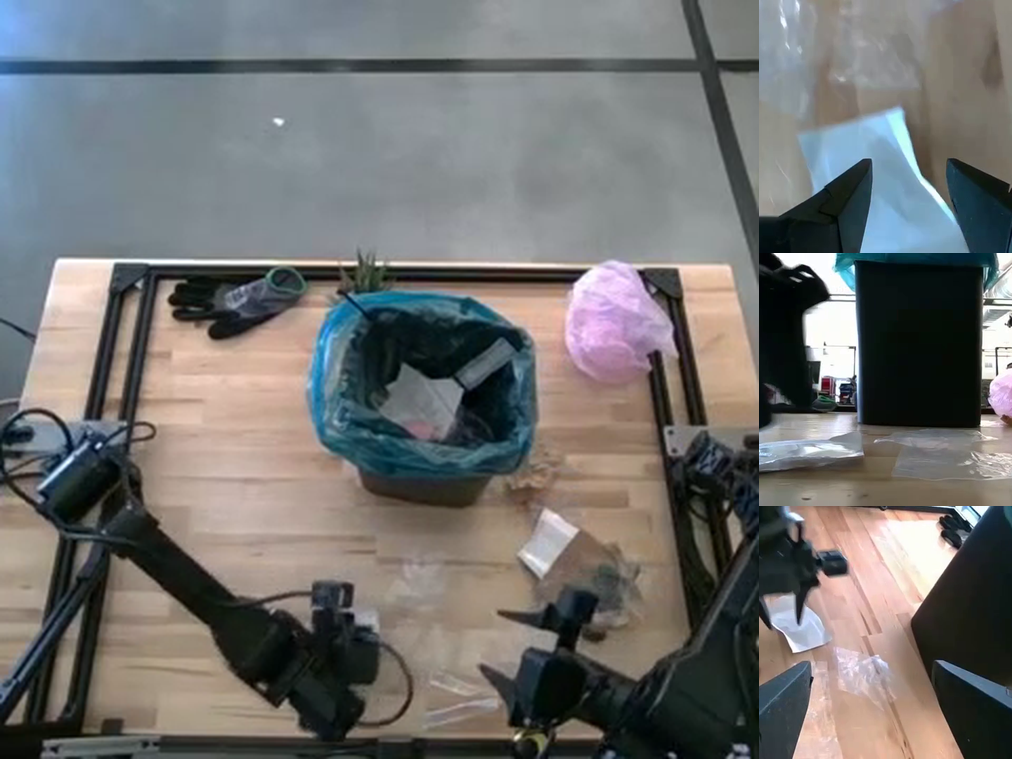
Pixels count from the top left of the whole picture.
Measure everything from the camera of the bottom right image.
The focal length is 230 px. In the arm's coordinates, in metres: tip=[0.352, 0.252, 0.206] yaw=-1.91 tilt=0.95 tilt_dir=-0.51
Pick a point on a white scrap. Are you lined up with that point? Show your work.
White scrap: at (800, 631)
Going straight down, the gripper lands at: (821, 737)
Error right in the image ~ -0.044 m
Error up in the image ~ 0.154 m
Image right, in the arm's axes = (cos(yaw), sin(yaw)) = (cos(-1.91), sin(-1.91)) = (-0.333, -0.943)
Image up, in the arm's axes = (-sin(yaw), cos(yaw)) = (0.943, -0.333)
Move = error right * image right + error up * image up = -0.044 * (-0.333, -0.943) + 0.154 * (0.943, -0.333) = (0.160, -0.010) m
New position = tip + move = (0.352, 0.252) + (0.160, -0.010) = (0.512, 0.242) m
Length of the move = sqrt(0.160**2 + (-0.010)**2) = 0.160 m
Lined up (within 0.02 m)? 0.160 >= 0.02, so no
